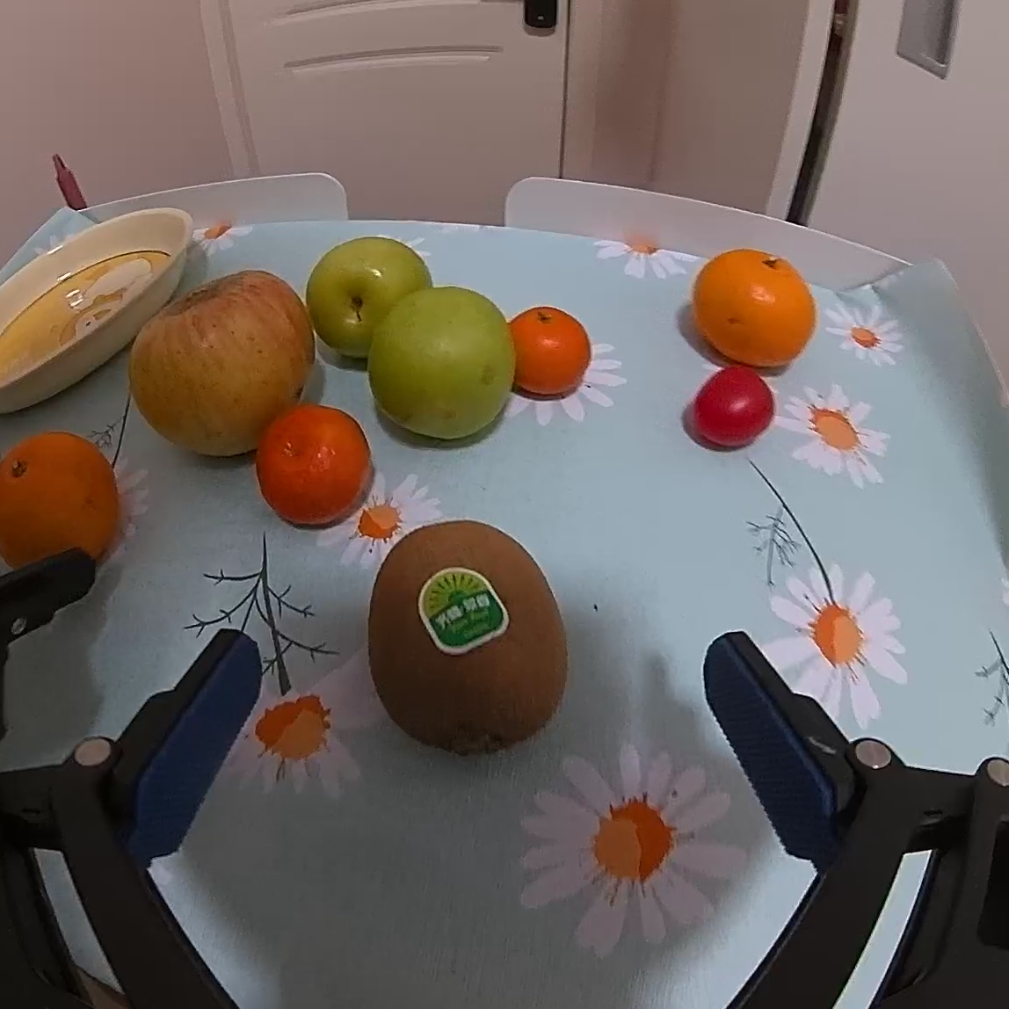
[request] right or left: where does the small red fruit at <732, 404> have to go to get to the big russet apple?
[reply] left
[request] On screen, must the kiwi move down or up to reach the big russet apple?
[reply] up
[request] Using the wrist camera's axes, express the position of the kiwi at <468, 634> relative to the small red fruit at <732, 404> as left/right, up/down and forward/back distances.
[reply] left by 9.7 cm, then down by 6.3 cm, then back by 6.9 cm
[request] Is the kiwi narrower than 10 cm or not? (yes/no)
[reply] yes
